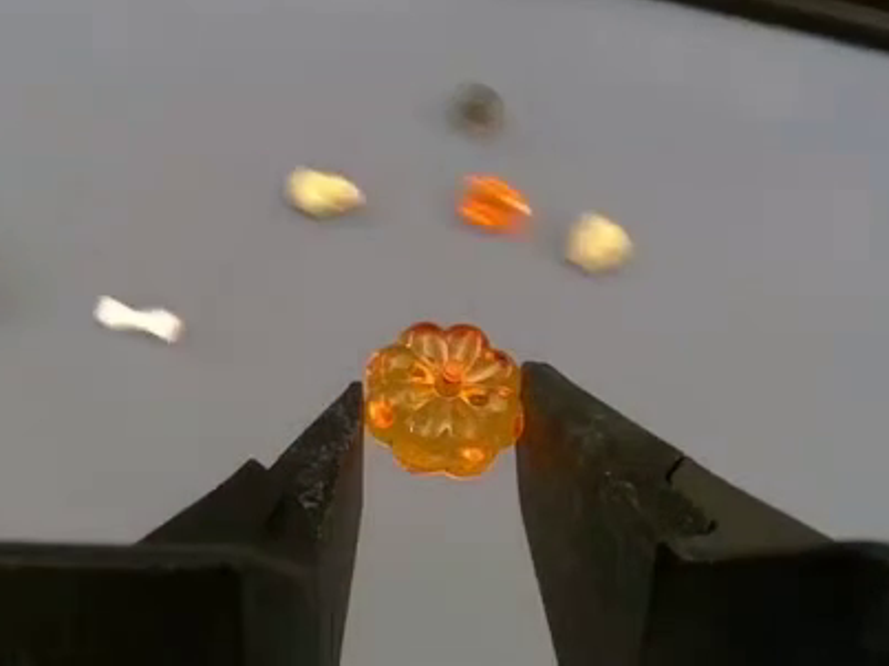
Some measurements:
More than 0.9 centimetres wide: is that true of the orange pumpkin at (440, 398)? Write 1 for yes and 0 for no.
1
